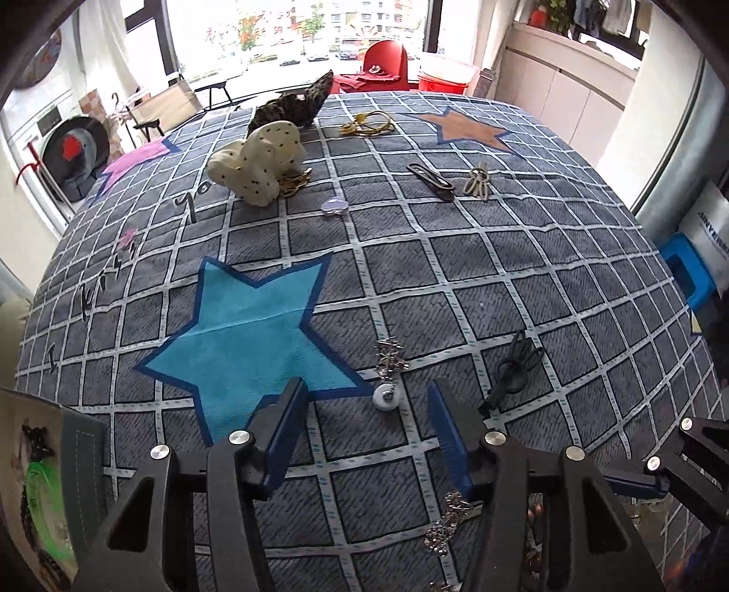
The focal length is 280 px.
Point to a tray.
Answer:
[41,492]

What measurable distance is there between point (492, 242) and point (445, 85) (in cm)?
172.0

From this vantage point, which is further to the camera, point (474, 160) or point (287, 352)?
point (474, 160)

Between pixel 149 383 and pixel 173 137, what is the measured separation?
397 mm

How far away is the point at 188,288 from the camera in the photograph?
5.97 inches

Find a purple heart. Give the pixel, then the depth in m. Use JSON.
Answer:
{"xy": [335, 206], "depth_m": 0.187}

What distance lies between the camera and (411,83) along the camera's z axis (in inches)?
53.49

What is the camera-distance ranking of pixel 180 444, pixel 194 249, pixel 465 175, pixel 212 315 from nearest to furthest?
pixel 180 444 → pixel 212 315 → pixel 194 249 → pixel 465 175

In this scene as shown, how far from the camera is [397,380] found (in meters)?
0.128

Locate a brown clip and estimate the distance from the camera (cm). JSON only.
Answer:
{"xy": [431, 180], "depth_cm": 19.7}

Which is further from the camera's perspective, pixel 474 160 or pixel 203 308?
pixel 474 160

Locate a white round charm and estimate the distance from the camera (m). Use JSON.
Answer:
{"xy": [388, 397], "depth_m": 0.122}

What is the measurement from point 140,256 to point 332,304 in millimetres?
169

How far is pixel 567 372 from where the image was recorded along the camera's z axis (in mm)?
128

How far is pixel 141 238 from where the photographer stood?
0.179 m

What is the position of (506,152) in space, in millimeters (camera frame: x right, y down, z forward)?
(155, -177, 250)

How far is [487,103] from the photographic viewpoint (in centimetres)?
35.1

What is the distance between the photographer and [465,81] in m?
1.251

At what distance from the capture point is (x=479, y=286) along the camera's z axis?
15.7cm

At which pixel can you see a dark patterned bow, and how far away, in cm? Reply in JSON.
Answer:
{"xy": [296, 105], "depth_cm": 22.2}

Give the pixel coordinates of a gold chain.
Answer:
(369,124)

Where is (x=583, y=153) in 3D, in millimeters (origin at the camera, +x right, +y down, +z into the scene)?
(1108, -809, 946)

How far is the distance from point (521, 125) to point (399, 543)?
50.4cm
